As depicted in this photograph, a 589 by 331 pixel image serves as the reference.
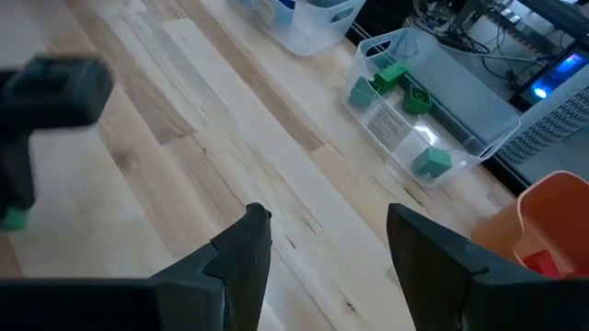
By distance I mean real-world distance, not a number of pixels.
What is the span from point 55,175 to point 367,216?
0.299 metres

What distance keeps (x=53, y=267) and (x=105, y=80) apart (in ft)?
0.497

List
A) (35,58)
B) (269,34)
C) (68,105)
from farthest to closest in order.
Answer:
1. (269,34)
2. (35,58)
3. (68,105)

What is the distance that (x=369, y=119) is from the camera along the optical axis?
15.13 inches

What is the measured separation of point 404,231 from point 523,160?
1.528 meters

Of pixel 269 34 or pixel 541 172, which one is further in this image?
pixel 541 172

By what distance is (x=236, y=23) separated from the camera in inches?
17.67

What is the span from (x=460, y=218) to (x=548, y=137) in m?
1.159

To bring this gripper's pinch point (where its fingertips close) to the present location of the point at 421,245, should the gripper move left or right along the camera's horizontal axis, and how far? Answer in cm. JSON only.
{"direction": "right", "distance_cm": 2.2}

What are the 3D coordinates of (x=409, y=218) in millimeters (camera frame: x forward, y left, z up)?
(89, -33, -15)

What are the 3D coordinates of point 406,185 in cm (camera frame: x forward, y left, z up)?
(36.6, -13.2, -2.2)

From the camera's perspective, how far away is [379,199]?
0.343 metres

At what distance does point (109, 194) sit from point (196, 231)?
3.30 inches

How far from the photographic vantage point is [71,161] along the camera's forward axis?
269mm

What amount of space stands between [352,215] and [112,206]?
0.754ft

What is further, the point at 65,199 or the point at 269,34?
the point at 269,34

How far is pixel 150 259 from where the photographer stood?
0.243 m

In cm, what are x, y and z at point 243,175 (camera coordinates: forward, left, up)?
(31.1, 5.7, -0.8)

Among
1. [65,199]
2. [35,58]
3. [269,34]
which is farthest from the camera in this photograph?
[269,34]

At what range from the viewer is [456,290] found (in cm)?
6.5

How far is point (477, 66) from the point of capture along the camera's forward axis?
246.3 cm

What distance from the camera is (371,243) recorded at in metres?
0.309

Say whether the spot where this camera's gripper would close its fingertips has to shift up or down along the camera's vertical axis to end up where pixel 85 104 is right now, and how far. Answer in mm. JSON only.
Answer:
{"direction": "up", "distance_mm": 51}

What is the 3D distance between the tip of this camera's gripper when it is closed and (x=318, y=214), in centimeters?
20.4

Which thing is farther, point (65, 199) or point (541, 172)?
point (541, 172)

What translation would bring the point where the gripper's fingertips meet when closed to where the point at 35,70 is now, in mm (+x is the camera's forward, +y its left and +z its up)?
(51, 153, 71)

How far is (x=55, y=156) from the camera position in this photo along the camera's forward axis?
0.267 metres
